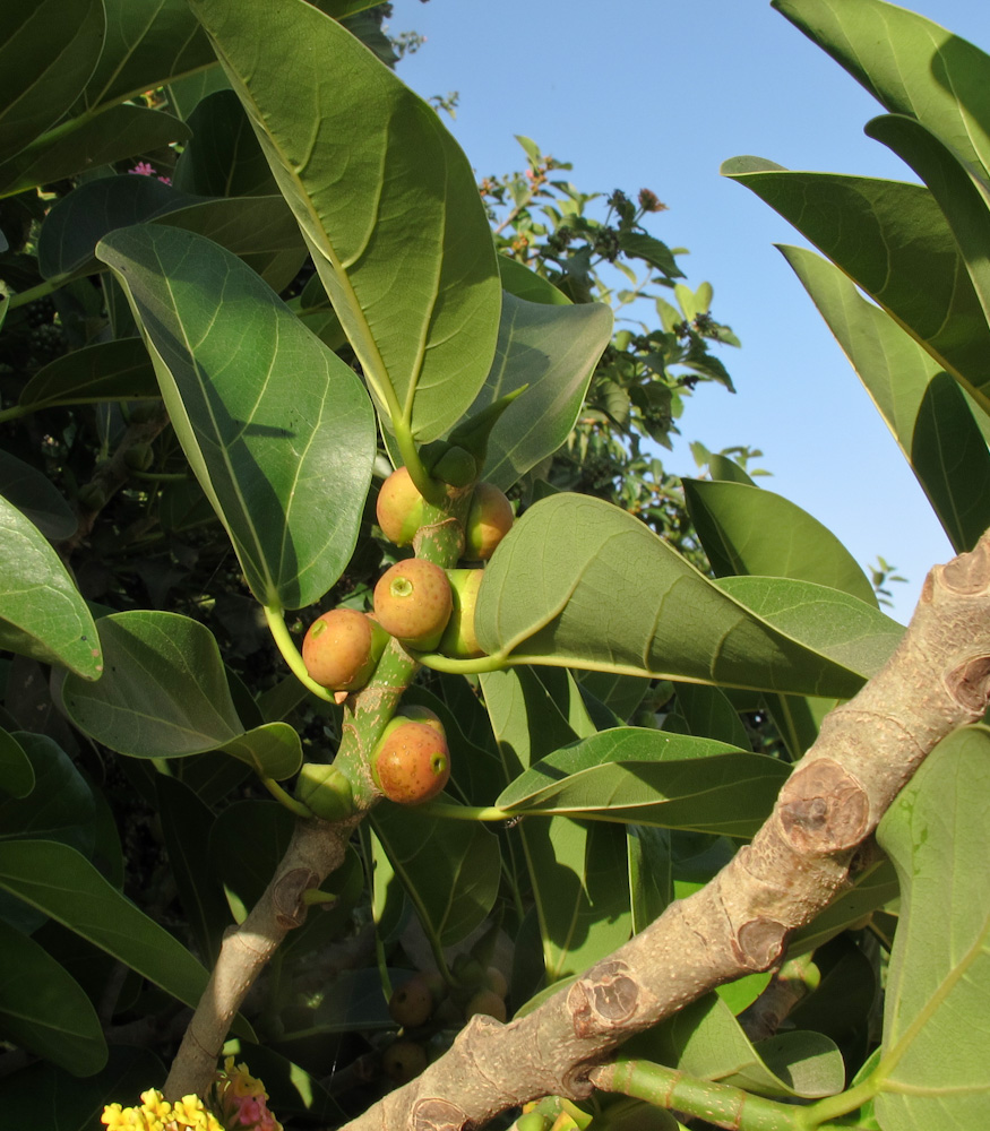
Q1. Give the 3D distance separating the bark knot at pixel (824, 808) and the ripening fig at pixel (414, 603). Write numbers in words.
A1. Ten centimetres

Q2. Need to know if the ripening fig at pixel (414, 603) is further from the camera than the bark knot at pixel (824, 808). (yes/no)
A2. Yes

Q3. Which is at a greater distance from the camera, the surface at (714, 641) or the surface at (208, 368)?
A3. The surface at (208, 368)

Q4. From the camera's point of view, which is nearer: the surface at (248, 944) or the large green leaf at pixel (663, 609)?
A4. The large green leaf at pixel (663, 609)

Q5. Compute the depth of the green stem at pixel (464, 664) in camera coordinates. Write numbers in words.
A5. Thirty-five centimetres

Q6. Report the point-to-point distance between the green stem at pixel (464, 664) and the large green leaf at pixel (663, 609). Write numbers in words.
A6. Six centimetres

